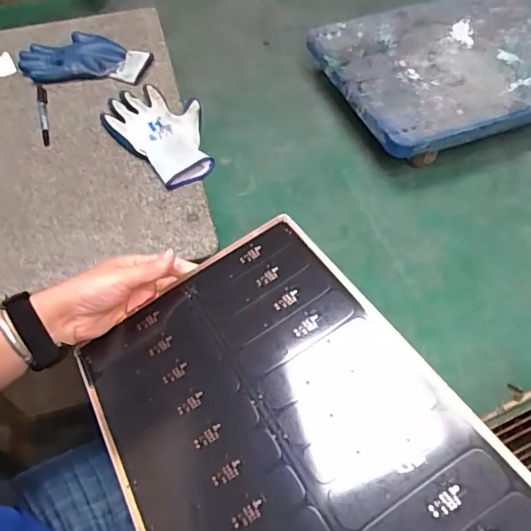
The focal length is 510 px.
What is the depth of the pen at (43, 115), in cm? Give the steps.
Edge pixels: (41, 85), (44, 146)
Physical size across the view ~ 9.7 cm
Size in the image = sqrt((44 - 41)**2 + (146 - 85)**2) = 61 px
Distance from the camera = focal length * physical size / size in the image = 510 * 9.7 / 61 = 81.1 cm
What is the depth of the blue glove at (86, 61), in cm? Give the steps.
Edge pixels: (18, 56), (153, 57)
Physical size across the view ~ 23.3 cm
Size in the image = sqrt((153 - 18)**2 + (57 - 56)**2) = 135 px
Distance from the camera = focal length * physical size / size in the image = 510 * 23.3 / 135 = 88.0 cm
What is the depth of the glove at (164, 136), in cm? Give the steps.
Edge pixels: (120, 91), (208, 175)
Physical size across the view ~ 18.4 cm
Size in the image = sqrt((208 - 120)**2 + (175 - 91)**2) = 122 px
Distance from the camera = focal length * physical size / size in the image = 510 * 18.4 / 122 = 76.9 cm
